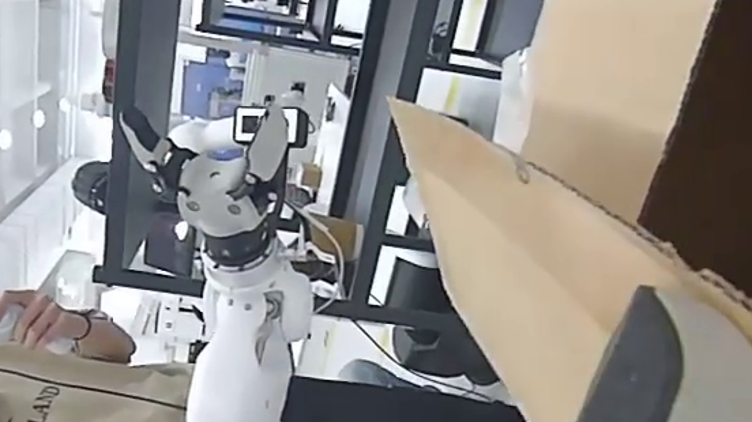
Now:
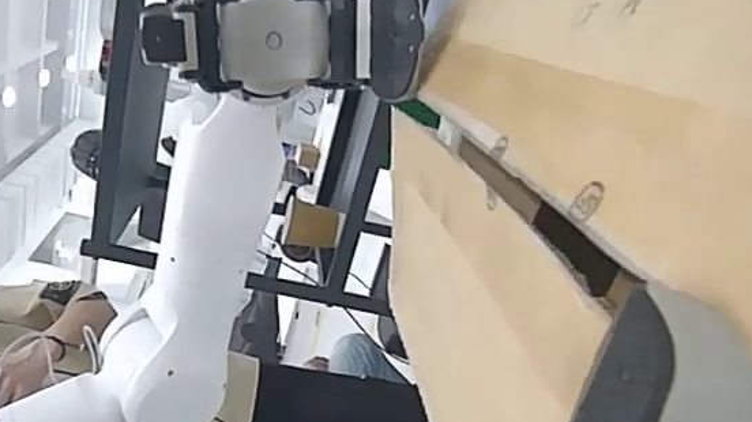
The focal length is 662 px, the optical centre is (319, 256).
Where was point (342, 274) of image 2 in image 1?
[365, 285]
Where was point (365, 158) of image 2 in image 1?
[382, 171]
